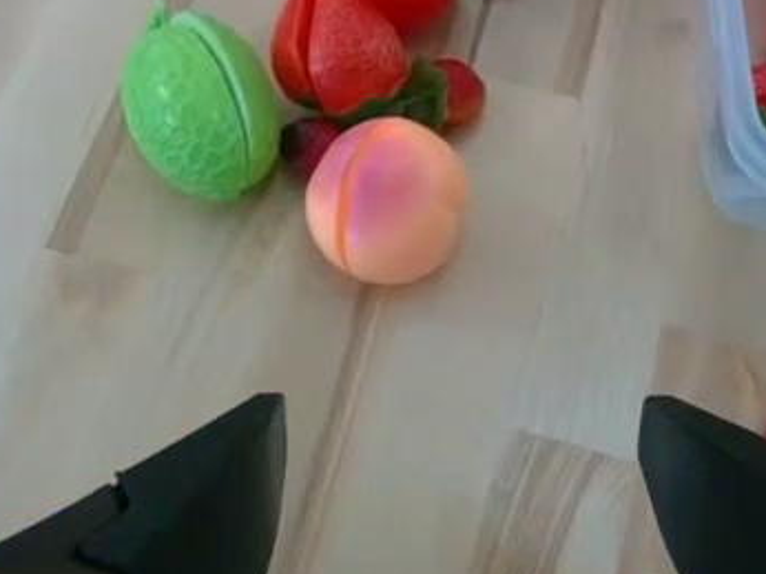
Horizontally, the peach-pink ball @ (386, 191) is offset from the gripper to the left.
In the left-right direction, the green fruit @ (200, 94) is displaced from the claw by 8 cm left.
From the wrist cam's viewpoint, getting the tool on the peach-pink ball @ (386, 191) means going up.
